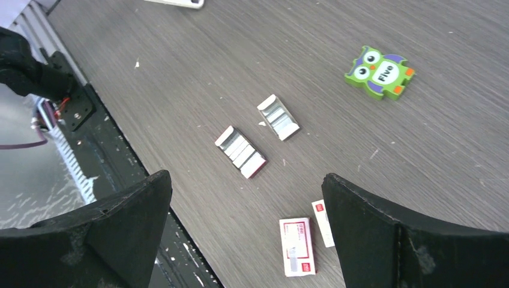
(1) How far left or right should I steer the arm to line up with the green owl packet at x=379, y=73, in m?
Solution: right by 0.160 m
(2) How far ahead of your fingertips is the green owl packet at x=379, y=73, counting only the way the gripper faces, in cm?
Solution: about 18.9 cm
